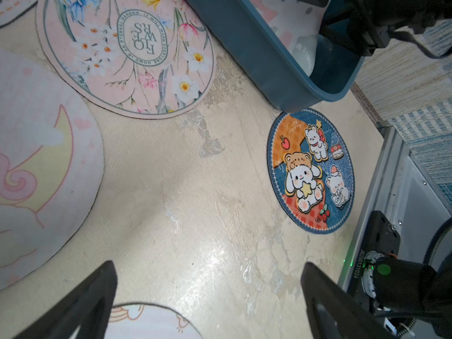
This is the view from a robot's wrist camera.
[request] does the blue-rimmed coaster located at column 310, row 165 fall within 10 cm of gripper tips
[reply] no
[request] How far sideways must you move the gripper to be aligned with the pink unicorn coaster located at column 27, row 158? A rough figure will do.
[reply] Estimate: 14 cm to the left.
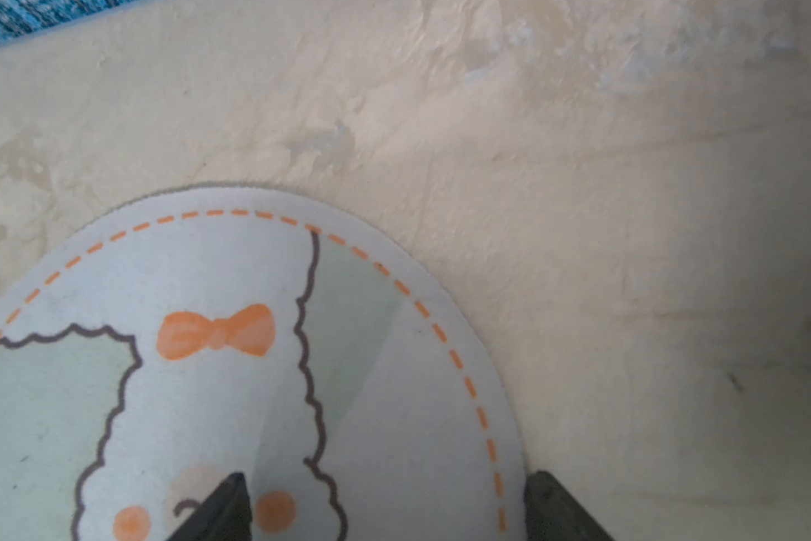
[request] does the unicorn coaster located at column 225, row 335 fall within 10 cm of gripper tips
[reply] yes
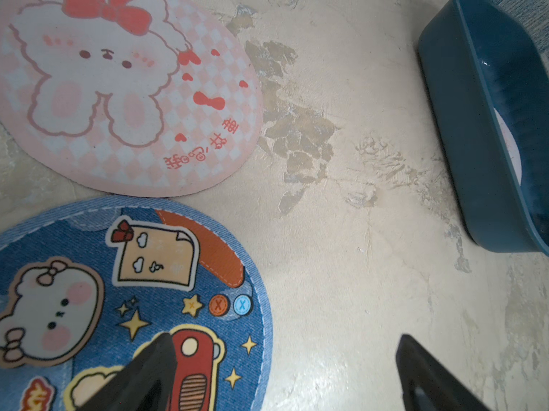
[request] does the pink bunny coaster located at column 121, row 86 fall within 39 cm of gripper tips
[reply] yes
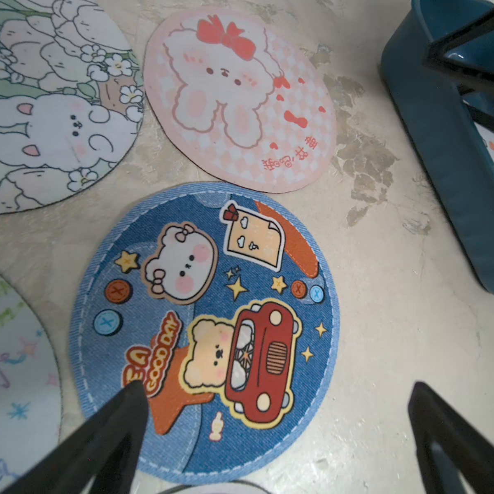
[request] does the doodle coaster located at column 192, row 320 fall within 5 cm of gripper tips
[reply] no
